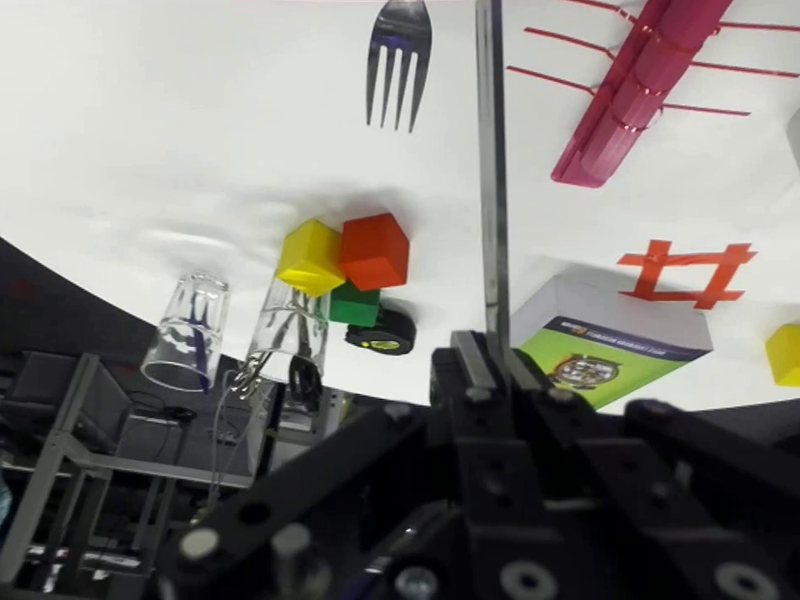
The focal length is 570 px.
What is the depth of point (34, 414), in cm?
272.7
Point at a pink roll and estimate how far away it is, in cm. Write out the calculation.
Pixel: (636, 91)
Edges: (610, 67), (664, 105)
Size in pixels = sqrt((664 - 610)^2 + (105 - 67)^2) = 66 px
Actual size ≈ 4.2 cm
Depth = focal length * actual size / size in pixels = 570 * 4.2 / 66 = 36.3 cm
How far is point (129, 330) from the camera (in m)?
2.647
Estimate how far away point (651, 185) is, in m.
0.457
